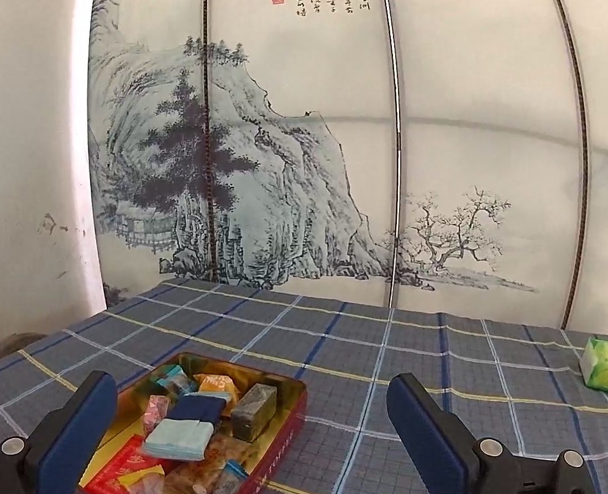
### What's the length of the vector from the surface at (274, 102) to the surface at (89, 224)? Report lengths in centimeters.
Approximately 77.7 cm

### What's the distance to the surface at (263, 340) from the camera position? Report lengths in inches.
Approximately 21.9 in

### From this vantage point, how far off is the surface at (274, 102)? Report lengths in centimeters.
Approximately 81.7 cm

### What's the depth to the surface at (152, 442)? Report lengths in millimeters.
Approximately 238 mm

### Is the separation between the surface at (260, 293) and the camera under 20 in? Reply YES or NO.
NO

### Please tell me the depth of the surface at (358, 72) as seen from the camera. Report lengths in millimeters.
Approximately 759 mm

